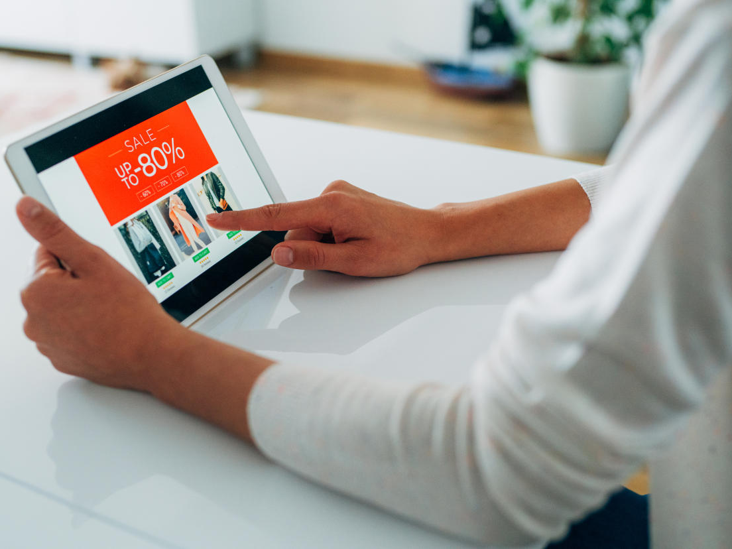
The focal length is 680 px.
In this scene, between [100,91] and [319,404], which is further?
[100,91]

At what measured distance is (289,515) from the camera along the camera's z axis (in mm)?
455

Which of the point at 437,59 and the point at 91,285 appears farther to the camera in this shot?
the point at 437,59

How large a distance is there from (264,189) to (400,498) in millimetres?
390

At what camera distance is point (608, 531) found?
0.65 metres

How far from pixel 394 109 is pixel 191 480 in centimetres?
275

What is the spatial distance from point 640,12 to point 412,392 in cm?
233

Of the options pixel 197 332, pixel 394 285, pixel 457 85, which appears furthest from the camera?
pixel 457 85

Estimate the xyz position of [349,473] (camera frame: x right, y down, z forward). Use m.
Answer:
(-0.01, 0.13, 0.46)

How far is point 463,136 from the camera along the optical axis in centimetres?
276

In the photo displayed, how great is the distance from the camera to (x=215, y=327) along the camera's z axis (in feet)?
2.10

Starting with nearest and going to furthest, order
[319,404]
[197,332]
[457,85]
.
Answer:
1. [319,404]
2. [197,332]
3. [457,85]

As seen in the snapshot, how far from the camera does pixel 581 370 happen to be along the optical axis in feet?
1.25

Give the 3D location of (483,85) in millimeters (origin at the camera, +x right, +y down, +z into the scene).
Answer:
(529, -848, 3052)

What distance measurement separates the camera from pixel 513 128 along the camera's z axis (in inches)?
111

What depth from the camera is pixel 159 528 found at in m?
0.44

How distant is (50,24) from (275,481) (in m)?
3.69

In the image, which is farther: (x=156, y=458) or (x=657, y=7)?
(x=657, y=7)

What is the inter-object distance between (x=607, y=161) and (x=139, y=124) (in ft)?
6.87

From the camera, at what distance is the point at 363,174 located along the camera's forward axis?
0.92 m

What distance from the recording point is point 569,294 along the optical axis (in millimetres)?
383

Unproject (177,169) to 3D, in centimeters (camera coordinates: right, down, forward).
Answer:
(-18, -10, 65)

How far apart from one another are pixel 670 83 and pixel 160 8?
10.7 ft
